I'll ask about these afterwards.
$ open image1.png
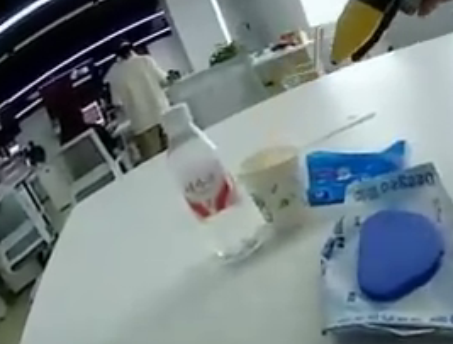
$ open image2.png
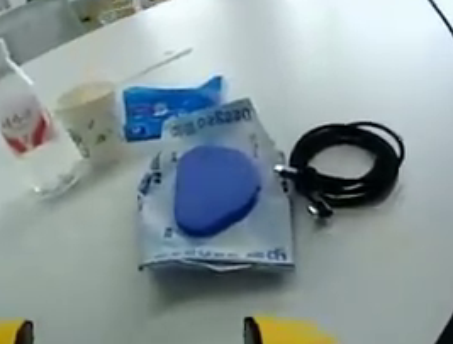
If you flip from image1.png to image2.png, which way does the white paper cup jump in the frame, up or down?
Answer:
Up
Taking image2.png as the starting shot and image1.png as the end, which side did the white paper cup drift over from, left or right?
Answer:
Left
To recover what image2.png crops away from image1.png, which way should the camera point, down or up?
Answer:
Up
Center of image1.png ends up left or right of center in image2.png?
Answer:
Left
